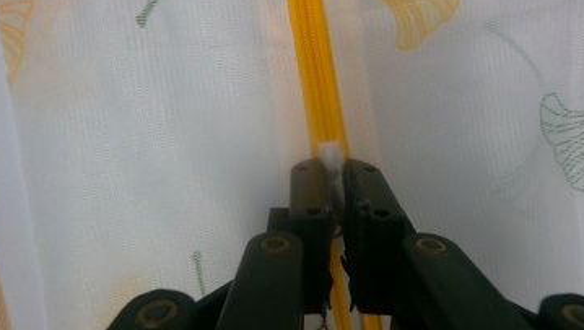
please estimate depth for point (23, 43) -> Close to 4.6 inches.
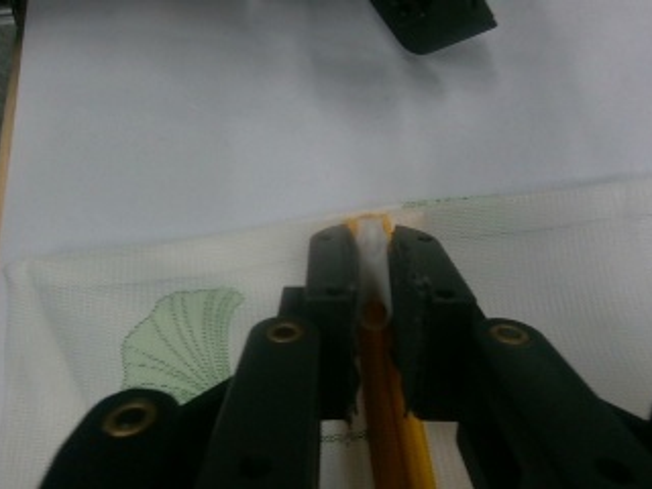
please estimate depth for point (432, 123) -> Close to 5.9 inches.
